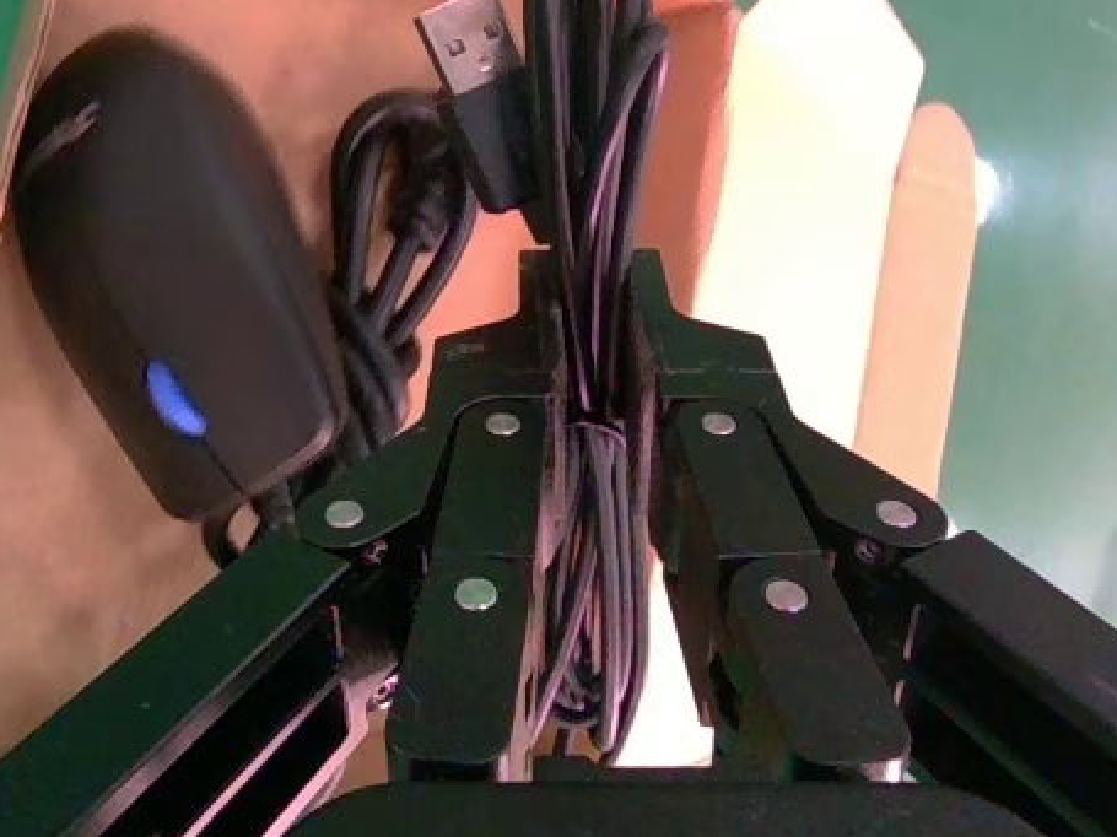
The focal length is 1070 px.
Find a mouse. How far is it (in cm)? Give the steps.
Position in the image: (173, 271)
Edges: (69, 56), (282, 482)
Size in the image = sqrt((282 - 69)**2 + (482 - 56)**2) = 476 px
True size ~ 9.8 cm
Depth = focal length * true size / size in the image = 1070 * 9.8 / 476 = 22.0 cm
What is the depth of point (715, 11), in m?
0.296
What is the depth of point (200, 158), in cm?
21.7
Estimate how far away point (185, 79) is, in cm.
21.8
